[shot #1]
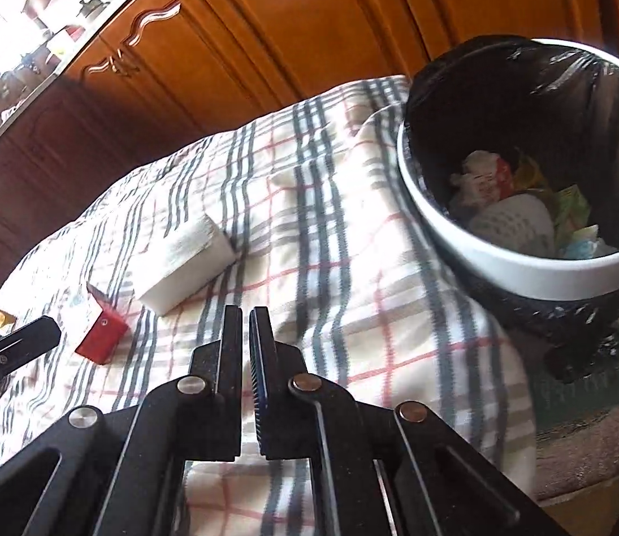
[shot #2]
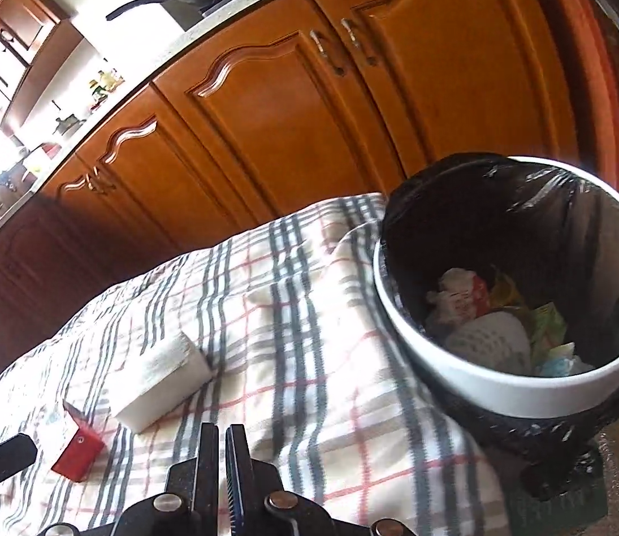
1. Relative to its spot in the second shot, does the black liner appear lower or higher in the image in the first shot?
higher
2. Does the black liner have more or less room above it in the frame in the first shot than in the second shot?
less
